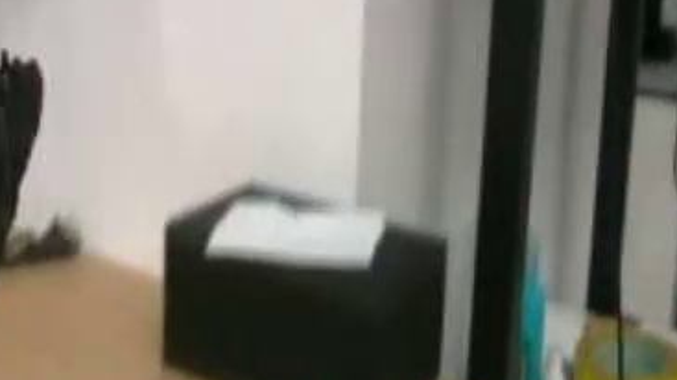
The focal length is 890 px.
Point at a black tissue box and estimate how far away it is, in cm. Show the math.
Pixel: (325, 344)
Edges: (165, 269), (439, 352)
Size in pixels = √((439 - 165)² + (352 - 269)²) = 286 px
Real size ≈ 22.6 cm
Distance from the camera = focal length · real size / size in pixels = 890 · 22.6 / 286 = 70.3 cm
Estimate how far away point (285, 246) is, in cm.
68.4
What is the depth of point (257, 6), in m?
0.815
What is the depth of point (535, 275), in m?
1.001
